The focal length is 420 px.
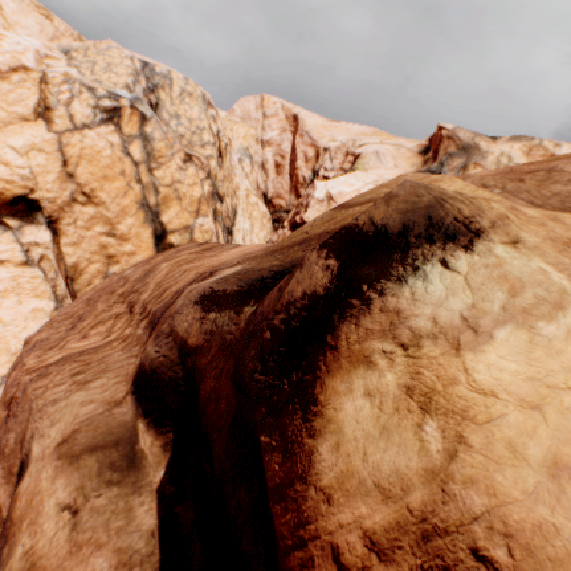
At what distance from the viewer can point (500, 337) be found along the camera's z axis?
1.35 m

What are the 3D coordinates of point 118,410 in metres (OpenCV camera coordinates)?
(-1.92, 1.46, 4.96)

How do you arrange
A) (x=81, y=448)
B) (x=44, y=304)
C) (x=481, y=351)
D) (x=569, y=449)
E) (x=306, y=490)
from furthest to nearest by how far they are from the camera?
(x=44, y=304) > (x=81, y=448) > (x=306, y=490) > (x=481, y=351) > (x=569, y=449)

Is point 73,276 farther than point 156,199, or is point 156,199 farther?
point 156,199

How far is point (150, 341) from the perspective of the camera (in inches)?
193

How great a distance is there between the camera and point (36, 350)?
727 cm

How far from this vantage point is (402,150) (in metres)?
40.3

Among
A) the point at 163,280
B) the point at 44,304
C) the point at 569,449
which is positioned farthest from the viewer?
the point at 44,304

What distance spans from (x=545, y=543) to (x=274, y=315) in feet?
4.66

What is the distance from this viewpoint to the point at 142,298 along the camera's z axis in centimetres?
685

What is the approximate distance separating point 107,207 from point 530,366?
94.6ft

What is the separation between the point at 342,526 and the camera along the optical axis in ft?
4.17

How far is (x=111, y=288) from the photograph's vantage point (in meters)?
7.82

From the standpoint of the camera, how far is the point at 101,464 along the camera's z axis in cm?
433

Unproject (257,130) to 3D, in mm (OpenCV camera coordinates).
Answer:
(-2893, -17108, 49130)

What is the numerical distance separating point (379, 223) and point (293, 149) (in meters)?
45.0

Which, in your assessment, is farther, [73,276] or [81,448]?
[73,276]

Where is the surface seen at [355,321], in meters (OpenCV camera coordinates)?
(0.29, 0.15, 1.67)

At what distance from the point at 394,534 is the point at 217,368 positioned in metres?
2.28

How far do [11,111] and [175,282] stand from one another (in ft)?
78.4

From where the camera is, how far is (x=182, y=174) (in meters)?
30.5

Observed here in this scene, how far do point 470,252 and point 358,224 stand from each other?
595mm

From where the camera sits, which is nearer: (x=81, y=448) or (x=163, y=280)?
(x=81, y=448)
